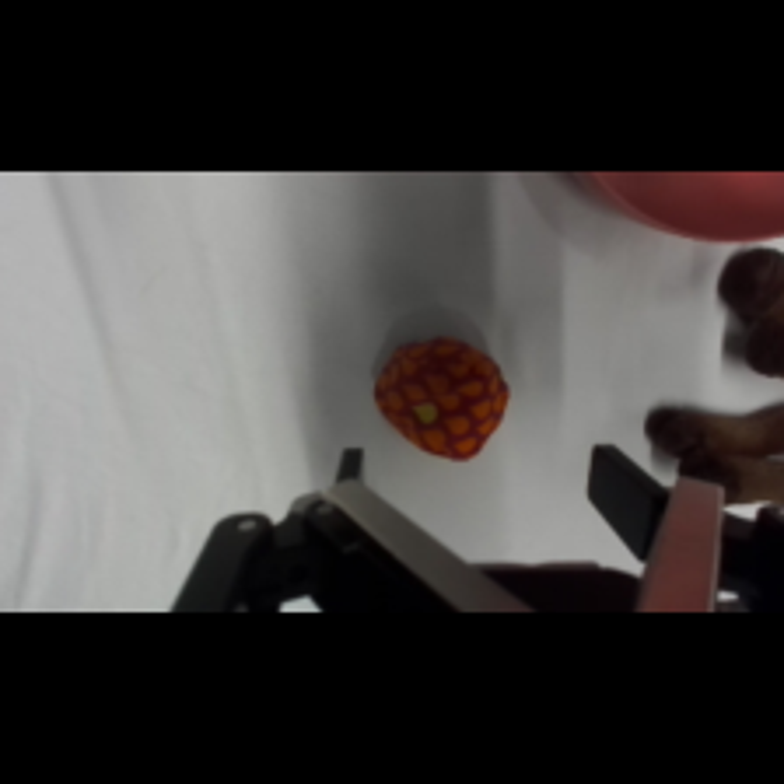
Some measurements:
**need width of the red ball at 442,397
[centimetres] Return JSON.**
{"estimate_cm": 6.8}

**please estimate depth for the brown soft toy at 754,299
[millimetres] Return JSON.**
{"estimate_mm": 231}

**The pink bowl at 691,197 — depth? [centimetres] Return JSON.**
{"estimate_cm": 21.7}

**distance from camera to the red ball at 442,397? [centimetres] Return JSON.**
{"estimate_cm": 21.7}

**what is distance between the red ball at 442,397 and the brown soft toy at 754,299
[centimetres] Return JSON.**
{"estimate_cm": 18.1}

